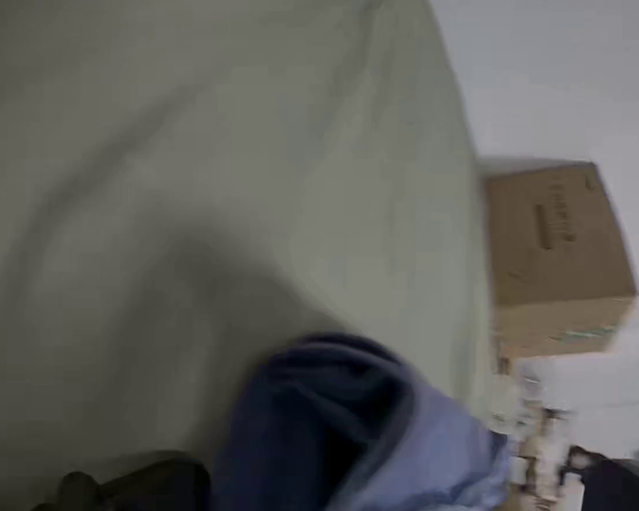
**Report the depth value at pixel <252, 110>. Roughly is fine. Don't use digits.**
One hundred twenty-six millimetres

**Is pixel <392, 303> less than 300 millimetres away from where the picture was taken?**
Yes

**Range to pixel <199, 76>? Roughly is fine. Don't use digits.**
One hundred four millimetres

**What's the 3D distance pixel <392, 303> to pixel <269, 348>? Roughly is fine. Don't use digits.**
One hundred twenty-four millimetres

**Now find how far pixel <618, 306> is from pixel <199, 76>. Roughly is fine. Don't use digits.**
One thousand one hundred forty millimetres

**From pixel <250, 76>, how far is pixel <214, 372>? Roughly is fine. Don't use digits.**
One hundred twelve millimetres

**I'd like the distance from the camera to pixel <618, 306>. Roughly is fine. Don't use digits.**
Seven hundred thirteen millimetres

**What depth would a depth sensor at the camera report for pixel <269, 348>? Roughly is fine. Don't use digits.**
One hundred eighteen millimetres

